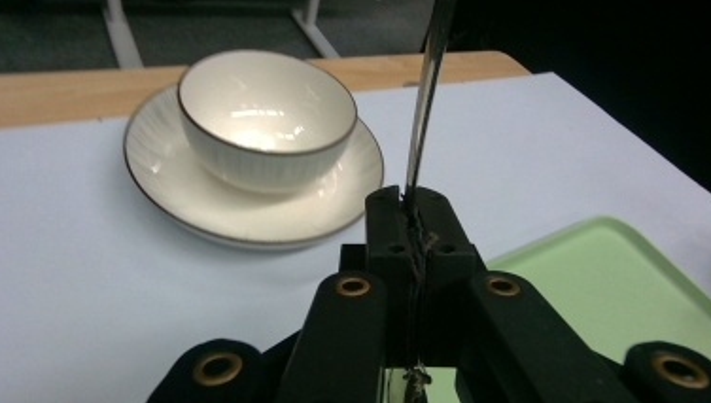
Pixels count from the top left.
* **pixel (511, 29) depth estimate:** 138 cm
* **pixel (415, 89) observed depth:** 48 cm
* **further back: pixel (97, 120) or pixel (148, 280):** pixel (97, 120)
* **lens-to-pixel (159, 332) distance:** 22 cm
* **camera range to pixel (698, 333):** 33 cm
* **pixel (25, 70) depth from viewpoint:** 123 cm
